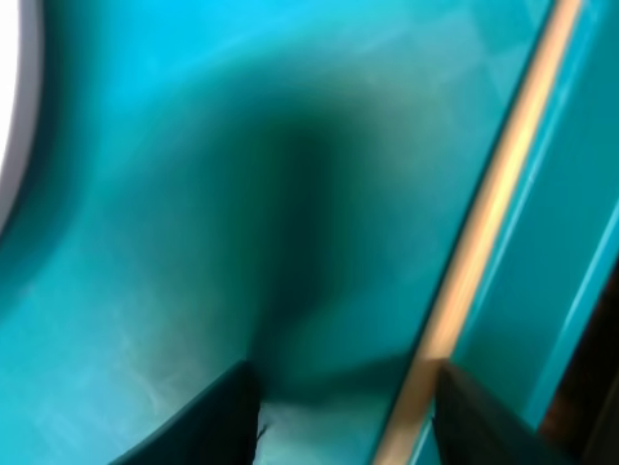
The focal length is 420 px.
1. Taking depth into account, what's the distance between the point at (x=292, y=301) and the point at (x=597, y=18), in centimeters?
The estimated distance from the point at (x=597, y=18) to the point at (x=292, y=301) is 8.9 centimeters.
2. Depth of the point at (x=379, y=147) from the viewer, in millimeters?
In camera coordinates, the point at (x=379, y=147) has a depth of 89 millimeters.
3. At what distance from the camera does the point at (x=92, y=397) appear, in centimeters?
The distance from the camera to the point at (x=92, y=397) is 9.9 centimeters.
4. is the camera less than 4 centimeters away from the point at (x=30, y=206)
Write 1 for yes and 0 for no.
0
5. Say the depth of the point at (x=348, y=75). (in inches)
The point at (x=348, y=75) sits 3.4 inches from the camera.
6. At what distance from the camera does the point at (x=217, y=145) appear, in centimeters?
Seen from the camera, the point at (x=217, y=145) lies at a depth of 8.9 centimeters.
